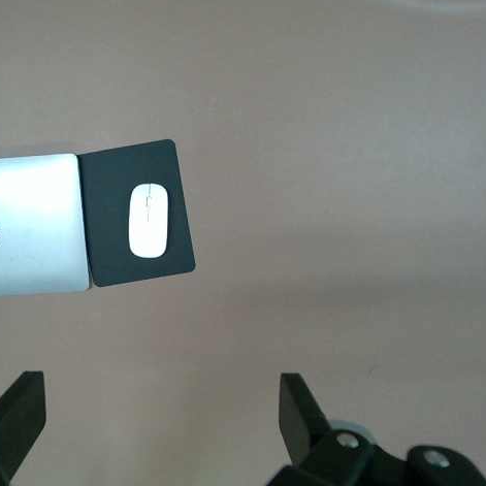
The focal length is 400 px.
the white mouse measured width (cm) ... 5.8
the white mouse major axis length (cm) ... 11.2
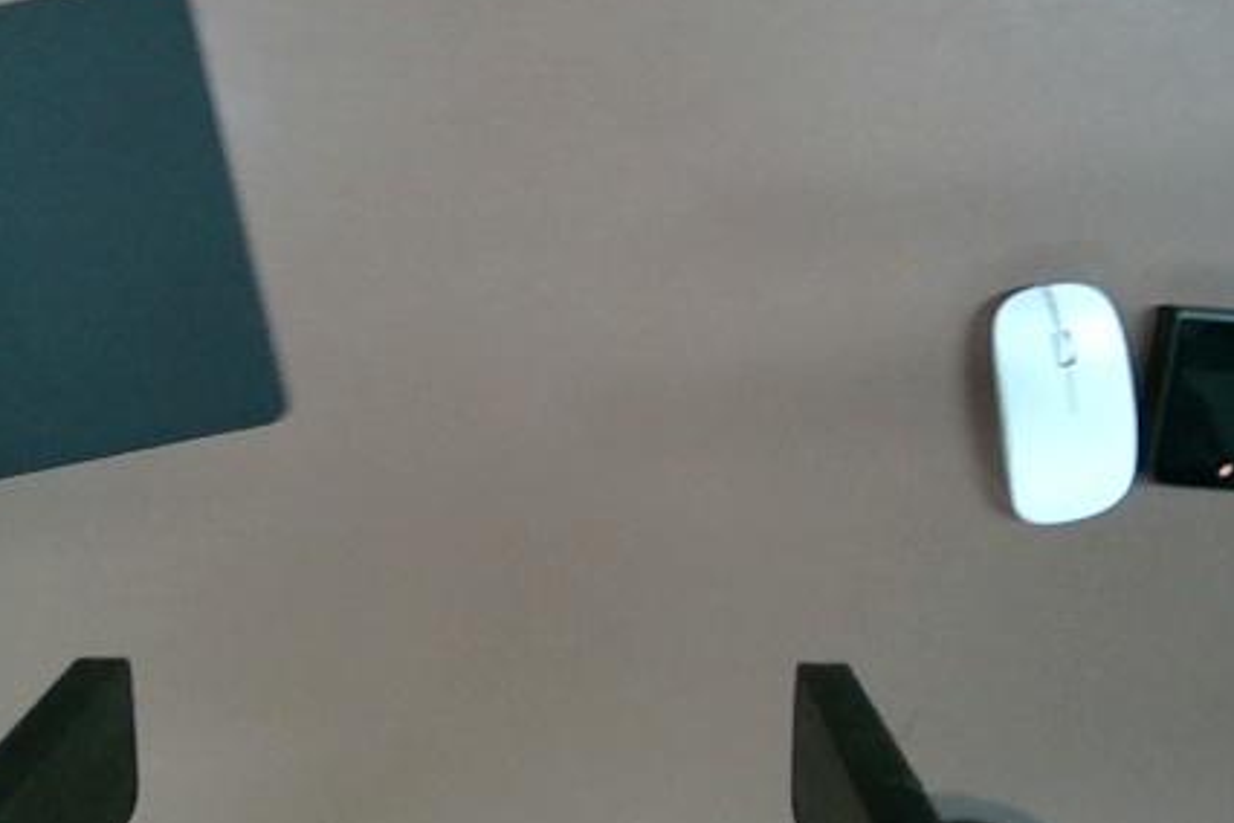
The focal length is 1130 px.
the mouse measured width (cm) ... 6.0
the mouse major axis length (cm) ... 10.8
